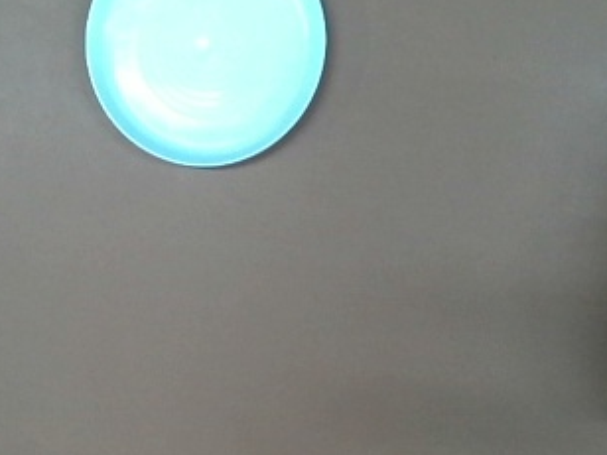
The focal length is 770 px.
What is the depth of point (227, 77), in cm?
59.5
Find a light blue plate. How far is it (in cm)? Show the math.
Pixel: (205, 34)
Opposite edges: (87, 42), (326, 42)
Size in pixels = 326 − 87 = 239 px
Real size ≈ 18.4 cm
Depth = focal length × real size ÷ size in pixels = 770 × 18.4 ÷ 239 = 59.3 cm
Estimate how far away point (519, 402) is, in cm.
61.9
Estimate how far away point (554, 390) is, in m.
0.615
